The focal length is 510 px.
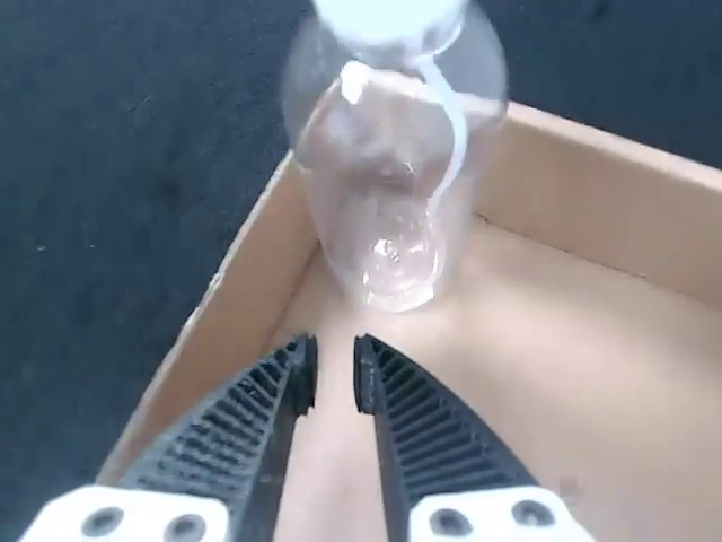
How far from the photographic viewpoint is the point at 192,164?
0.193 m

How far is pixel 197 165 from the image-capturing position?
0.192 meters

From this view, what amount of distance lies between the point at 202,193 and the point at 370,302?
0.075 meters

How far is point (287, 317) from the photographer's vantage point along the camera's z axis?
0.172m

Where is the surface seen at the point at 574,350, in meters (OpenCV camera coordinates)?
(0.069, 0.027, 0.162)

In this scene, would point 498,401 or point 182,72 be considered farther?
point 182,72

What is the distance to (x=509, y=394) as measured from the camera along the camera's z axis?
0.524ft

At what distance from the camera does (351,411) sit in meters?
0.161

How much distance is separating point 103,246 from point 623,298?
179mm

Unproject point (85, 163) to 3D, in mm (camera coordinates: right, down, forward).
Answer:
(-103, -38, 196)

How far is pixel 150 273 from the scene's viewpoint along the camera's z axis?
180mm

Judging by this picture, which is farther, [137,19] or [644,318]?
[137,19]

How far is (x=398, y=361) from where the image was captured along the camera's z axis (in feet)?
0.383

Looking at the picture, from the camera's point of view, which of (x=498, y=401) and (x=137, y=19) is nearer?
(x=498, y=401)

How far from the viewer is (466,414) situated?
0.100 meters

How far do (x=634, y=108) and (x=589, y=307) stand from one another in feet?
0.252

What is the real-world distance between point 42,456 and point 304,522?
87 millimetres
